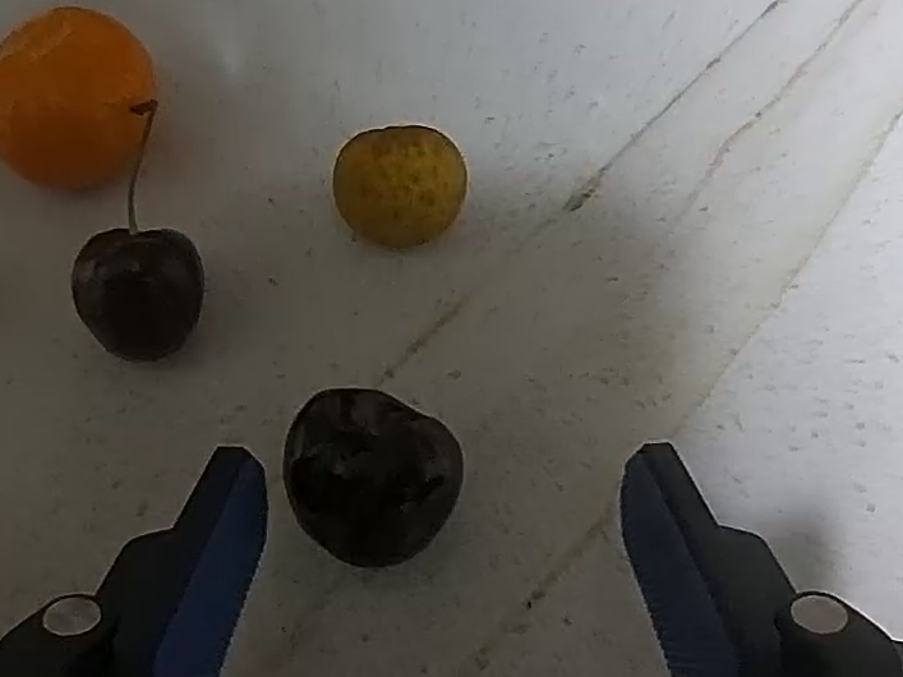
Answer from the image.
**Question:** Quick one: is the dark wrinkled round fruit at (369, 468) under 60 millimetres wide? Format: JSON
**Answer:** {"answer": true}

